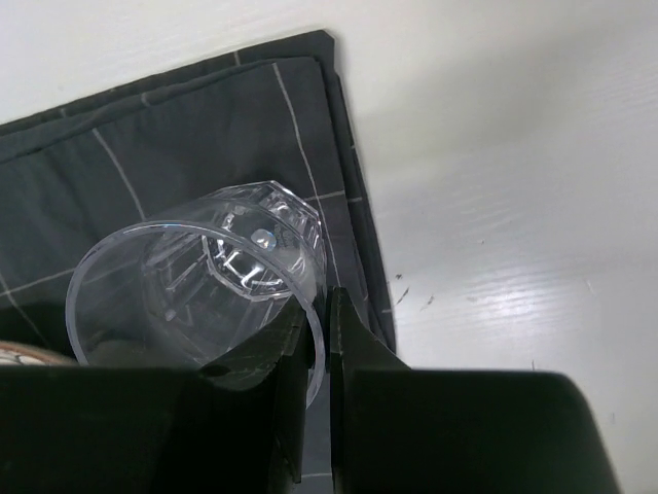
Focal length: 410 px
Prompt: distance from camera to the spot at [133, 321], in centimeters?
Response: 14.9 centimeters

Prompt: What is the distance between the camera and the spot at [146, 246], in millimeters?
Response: 155 millimeters

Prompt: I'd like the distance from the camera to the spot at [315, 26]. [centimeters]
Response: 17.7 centimeters

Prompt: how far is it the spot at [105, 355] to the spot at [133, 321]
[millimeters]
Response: 16 millimeters

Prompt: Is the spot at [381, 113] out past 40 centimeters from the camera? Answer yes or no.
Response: no

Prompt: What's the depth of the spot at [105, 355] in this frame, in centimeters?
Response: 13.8 centimeters

